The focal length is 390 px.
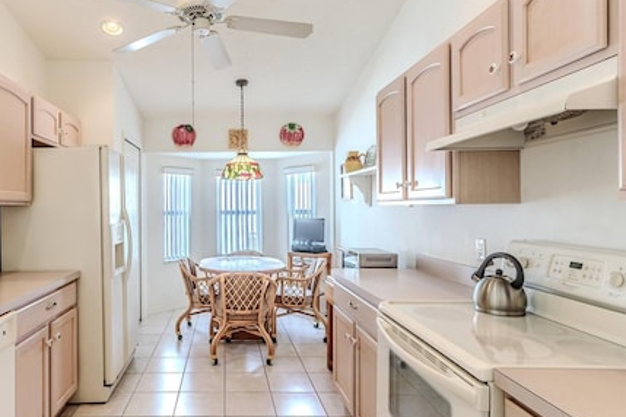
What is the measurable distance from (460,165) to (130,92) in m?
3.58

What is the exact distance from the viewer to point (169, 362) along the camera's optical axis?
3337 mm

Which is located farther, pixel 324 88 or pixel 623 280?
pixel 324 88

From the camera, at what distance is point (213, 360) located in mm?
3319

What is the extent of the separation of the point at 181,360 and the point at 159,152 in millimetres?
2608

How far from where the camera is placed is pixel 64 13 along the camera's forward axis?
9.21ft

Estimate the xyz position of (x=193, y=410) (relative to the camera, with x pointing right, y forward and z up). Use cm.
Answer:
(-81, 255, -135)

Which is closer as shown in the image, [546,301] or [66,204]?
[546,301]

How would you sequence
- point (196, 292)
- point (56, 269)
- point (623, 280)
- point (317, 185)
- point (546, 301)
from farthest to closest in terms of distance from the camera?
point (317, 185), point (196, 292), point (56, 269), point (546, 301), point (623, 280)

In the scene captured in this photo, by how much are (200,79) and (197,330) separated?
2.73m

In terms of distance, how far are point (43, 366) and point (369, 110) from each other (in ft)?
10.5

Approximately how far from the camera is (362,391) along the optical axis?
7.09 ft

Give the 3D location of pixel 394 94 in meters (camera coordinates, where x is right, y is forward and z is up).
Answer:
(0.48, 2.42, 0.69)

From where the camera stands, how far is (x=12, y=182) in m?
2.28

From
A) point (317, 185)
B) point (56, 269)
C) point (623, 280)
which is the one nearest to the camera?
point (623, 280)

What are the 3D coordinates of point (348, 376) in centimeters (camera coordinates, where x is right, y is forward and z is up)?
(20, 242, -103)

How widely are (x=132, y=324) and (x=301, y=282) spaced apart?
167cm

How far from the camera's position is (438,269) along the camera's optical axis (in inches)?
99.8

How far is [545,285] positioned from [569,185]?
1.31 ft

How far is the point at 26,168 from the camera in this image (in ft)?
8.09

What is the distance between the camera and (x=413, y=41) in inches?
112

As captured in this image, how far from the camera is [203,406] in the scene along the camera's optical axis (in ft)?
8.56

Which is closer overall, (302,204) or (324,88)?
(324,88)
